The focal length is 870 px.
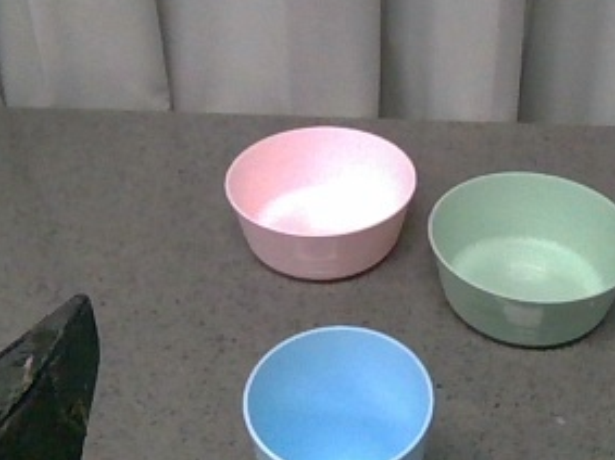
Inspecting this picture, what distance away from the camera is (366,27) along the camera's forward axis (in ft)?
2.144

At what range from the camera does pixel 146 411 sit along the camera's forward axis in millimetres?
469

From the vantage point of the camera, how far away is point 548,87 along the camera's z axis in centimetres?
70.1

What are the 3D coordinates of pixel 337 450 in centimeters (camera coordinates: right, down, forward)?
(1.5, 10.4, 42.7)

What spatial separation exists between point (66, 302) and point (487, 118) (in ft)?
1.171

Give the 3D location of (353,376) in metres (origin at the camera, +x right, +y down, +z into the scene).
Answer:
(0.021, 0.066, 0.404)

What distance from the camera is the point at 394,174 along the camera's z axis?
0.576m

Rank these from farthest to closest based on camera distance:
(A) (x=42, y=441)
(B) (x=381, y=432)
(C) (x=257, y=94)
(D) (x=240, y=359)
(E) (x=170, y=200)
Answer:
1. (C) (x=257, y=94)
2. (E) (x=170, y=200)
3. (D) (x=240, y=359)
4. (B) (x=381, y=432)
5. (A) (x=42, y=441)

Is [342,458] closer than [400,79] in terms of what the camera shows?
Yes

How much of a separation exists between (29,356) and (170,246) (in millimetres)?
491

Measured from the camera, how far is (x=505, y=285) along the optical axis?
0.530 meters

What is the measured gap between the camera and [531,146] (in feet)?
2.170

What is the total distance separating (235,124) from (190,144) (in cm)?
4.4

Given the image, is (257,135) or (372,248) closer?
(372,248)

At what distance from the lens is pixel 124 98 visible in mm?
722

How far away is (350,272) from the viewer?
0.538 m

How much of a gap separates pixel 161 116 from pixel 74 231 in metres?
0.156

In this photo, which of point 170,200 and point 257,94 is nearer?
point 170,200

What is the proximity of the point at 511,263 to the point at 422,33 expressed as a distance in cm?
22.0

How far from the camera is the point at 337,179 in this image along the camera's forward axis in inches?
24.01

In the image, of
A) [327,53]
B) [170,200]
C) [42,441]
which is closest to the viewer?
[42,441]

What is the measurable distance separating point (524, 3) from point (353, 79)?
14.7 centimetres

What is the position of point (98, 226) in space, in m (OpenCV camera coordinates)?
(-0.140, -0.004, 0.598)
